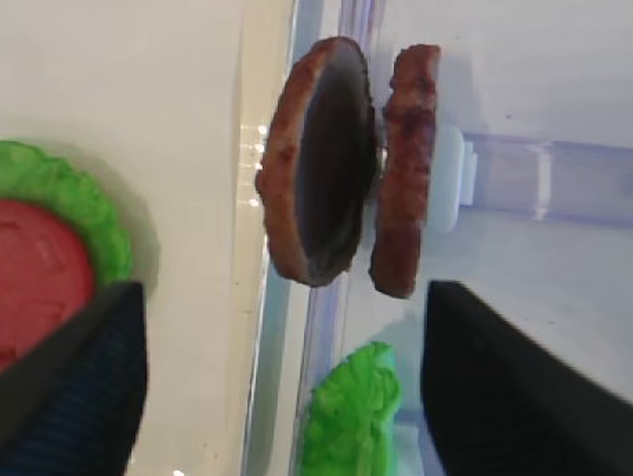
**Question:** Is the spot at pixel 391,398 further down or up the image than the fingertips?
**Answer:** Down.

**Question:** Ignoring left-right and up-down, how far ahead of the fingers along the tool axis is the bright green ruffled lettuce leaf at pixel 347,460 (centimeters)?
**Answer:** 12.8 cm.

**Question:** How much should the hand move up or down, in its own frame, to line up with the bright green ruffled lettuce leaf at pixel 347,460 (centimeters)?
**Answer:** 15.3 cm down.

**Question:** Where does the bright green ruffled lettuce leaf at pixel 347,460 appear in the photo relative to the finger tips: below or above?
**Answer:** Below.

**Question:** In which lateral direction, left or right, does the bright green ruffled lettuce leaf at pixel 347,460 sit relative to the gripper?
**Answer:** Right.

